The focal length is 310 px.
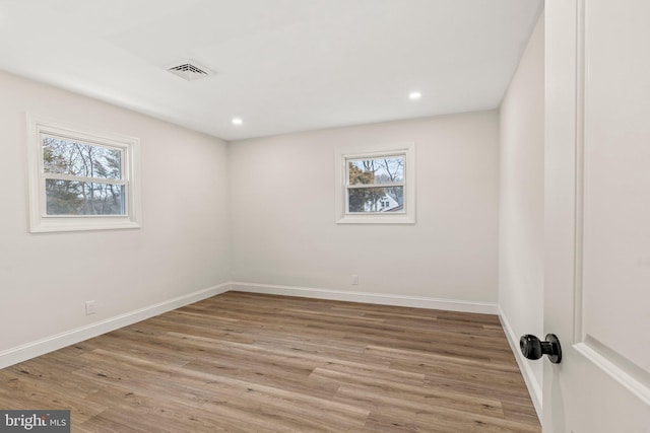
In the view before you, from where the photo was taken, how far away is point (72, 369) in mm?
2525

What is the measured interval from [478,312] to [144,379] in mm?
3550

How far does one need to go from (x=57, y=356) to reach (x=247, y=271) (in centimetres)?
262

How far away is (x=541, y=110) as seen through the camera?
1.89 meters

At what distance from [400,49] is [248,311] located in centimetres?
340

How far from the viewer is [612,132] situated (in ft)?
1.69

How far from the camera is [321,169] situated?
459 cm

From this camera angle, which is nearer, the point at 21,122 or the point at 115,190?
the point at 21,122

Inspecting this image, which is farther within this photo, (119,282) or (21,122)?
(119,282)

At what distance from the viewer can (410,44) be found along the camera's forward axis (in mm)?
2279

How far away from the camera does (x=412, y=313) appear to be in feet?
12.7

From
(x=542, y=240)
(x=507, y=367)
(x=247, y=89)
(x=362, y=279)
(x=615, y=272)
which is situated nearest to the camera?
(x=615, y=272)

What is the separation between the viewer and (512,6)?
1.87m

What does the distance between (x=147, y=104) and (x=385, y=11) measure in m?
2.78

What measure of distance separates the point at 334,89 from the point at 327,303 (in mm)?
2786

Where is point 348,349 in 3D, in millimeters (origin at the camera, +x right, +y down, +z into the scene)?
(219, 1219, 2879)

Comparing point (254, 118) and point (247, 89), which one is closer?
point (247, 89)

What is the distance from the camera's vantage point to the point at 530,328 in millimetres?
2152

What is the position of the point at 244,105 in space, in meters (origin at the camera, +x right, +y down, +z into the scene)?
(-0.91, -1.25, 3.54)

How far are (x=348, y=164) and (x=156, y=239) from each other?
2744 millimetres

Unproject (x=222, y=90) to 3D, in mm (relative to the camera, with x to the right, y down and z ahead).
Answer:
(-1007, -1243, 3100)

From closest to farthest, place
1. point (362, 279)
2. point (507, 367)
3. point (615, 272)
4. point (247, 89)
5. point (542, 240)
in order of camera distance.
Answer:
point (615, 272) → point (542, 240) → point (507, 367) → point (247, 89) → point (362, 279)

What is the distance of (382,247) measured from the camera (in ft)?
14.0
